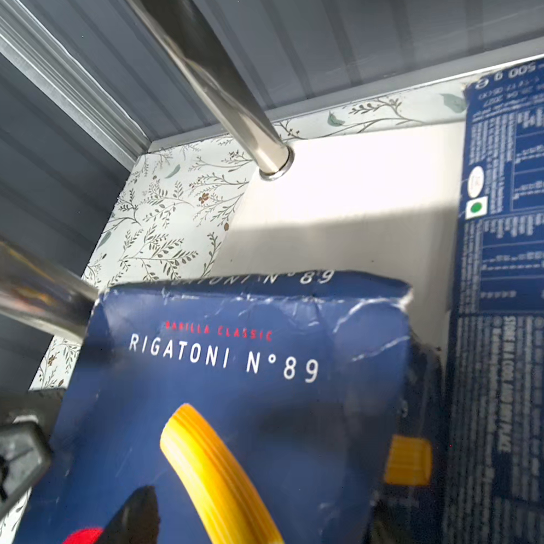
[request] To line the hand up with the Barilla box at pixel 235,394, how far left or right, and how far up or down?
[reply] That's 0.3 in left and 0.6 in up.
[request] In the direction the fingers point, how far is the Barilla box at pixel 235,394 ahead of the jaws?
[reply] 1.0 in forward.
